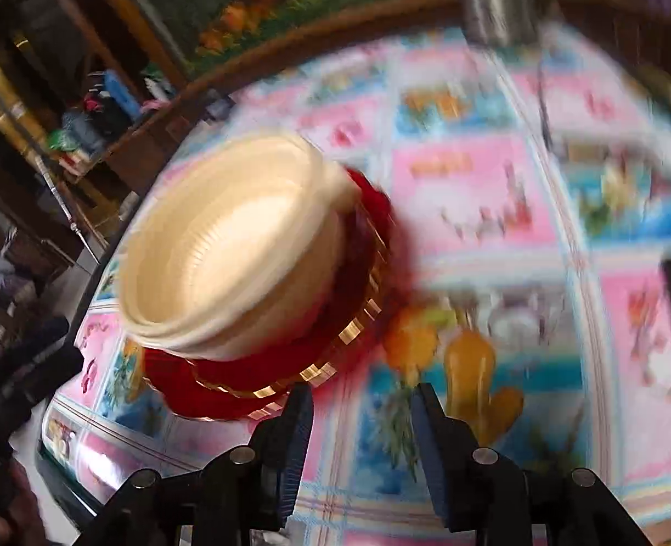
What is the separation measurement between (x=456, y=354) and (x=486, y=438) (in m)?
0.051

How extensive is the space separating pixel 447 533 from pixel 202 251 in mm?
225

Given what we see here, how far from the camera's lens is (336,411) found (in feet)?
0.601

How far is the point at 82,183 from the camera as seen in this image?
1727mm

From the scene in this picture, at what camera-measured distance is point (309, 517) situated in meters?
0.149

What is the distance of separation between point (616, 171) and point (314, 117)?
36.1 centimetres

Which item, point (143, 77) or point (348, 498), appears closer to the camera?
point (348, 498)

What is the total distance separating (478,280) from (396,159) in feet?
0.497

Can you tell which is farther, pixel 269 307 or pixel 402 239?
pixel 402 239

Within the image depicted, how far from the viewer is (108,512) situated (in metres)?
0.049

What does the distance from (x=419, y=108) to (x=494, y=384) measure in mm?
302

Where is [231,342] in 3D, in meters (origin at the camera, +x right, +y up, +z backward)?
(-0.047, -0.031, -0.145)

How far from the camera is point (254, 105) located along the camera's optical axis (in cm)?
56.9

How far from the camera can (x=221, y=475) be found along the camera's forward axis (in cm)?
6.6

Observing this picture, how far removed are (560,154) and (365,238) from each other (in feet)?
0.628

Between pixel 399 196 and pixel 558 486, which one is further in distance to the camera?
pixel 399 196

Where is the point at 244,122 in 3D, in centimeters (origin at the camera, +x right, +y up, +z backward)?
(-15.9, 25.9, -52.6)

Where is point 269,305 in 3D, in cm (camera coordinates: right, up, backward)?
(-2.8, -1.3, -14.0)

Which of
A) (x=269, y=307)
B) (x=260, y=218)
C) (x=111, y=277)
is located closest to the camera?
(x=269, y=307)

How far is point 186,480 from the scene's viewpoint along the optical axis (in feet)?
0.223

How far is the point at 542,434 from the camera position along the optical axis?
12.9cm

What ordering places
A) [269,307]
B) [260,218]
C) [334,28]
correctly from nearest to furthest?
1. [269,307]
2. [260,218]
3. [334,28]

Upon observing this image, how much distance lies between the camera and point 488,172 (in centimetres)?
24.2
